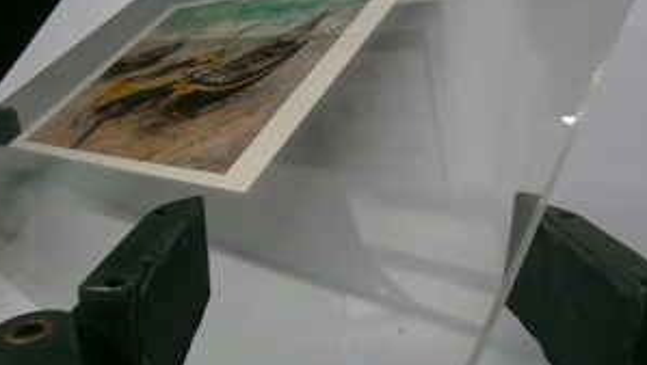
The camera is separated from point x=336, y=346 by 6 inches.
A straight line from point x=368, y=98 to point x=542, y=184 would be 3 inches long.
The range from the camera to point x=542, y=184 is 5 inches.
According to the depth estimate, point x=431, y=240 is 6 inches from the camera.
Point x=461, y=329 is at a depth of 5 inches.
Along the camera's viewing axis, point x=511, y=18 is 7 inches out.
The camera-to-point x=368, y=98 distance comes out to 8 inches.
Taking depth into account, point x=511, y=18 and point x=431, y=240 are 4 inches apart.
